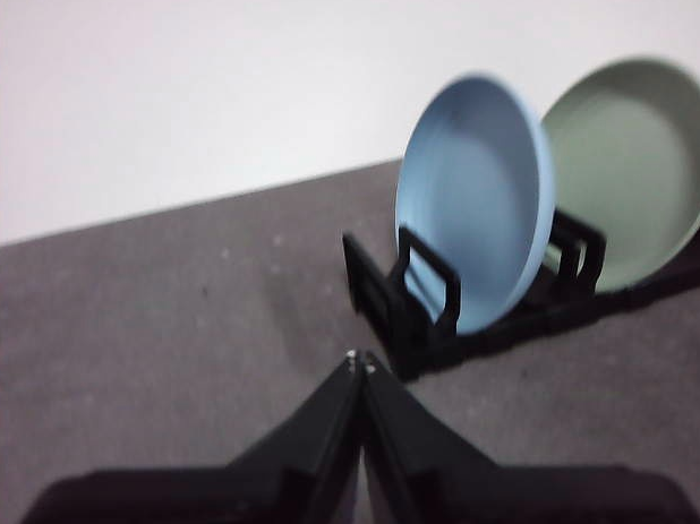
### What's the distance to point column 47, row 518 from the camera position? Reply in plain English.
The distance between the lens and point column 47, row 518 is 5.3 centimetres.

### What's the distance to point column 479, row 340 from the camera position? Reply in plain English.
The distance between the lens and point column 479, row 340 is 38.7 centimetres.

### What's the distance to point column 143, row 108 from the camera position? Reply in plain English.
The distance between the lens and point column 143, row 108 is 70.0 centimetres.

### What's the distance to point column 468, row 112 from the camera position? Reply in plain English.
The distance between the lens and point column 468, row 112 is 41.5 centimetres.

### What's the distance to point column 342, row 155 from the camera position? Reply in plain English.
The distance between the lens and point column 342, row 155 is 81.3 centimetres.

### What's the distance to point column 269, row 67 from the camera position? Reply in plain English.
The distance between the lens and point column 269, row 67 is 72.5 centimetres.

